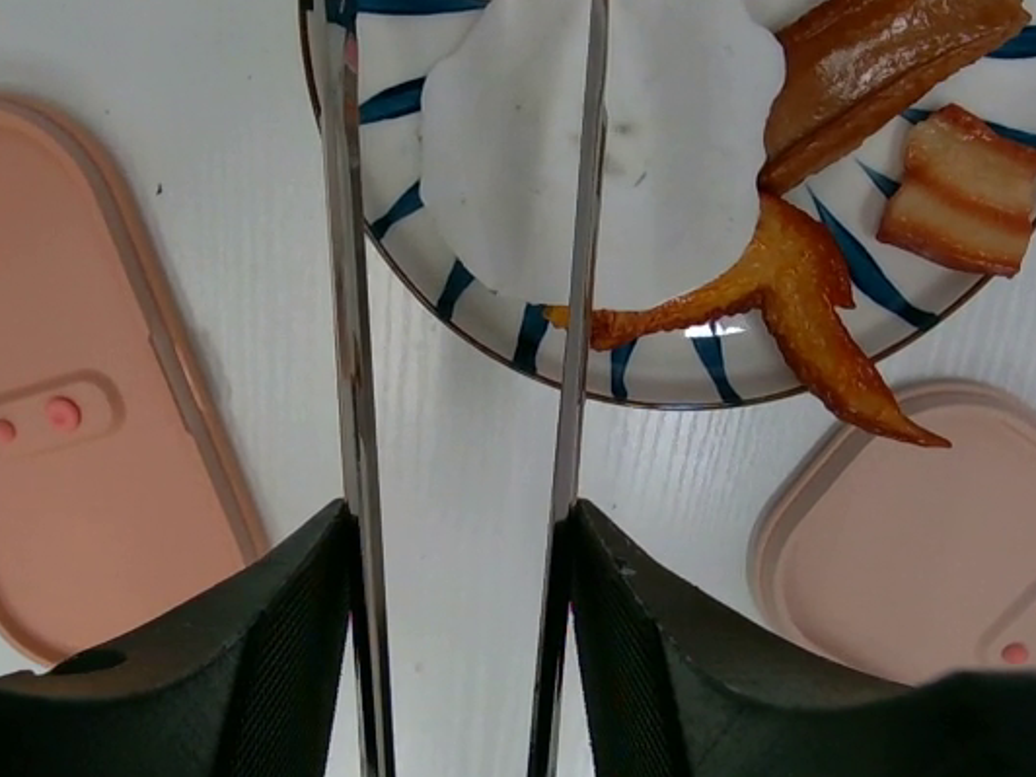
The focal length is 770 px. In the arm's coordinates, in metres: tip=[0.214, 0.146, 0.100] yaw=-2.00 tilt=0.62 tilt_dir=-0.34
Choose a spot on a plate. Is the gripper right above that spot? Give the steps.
Plate: pixel (1033, 88)
Spot straight below the gripper: (480, 399)
Error right in the picture ~ 0.141 m
Error up in the picture ~ 0.089 m
Picture right, in the arm's axes = (cos(yaw), sin(yaw)) = (cos(-2.00), sin(-2.00)) = (-0.416, -0.909)
Picture up, in the arm's axes = (-sin(yaw), cos(yaw)) = (0.909, -0.416)
Move = error right * picture right + error up * picture up = 0.141 * (-0.416, -0.909) + 0.089 * (0.909, -0.416) = (0.022, -0.165) m
Target = tip + move = (0.214, 0.146) + (0.022, -0.165) = (0.236, -0.019) m
Length of the move = sqrt(0.022**2 + (-0.165)**2) = 0.166 m
Lined up (within 0.02 m)? 0.166 >= 0.02, so no
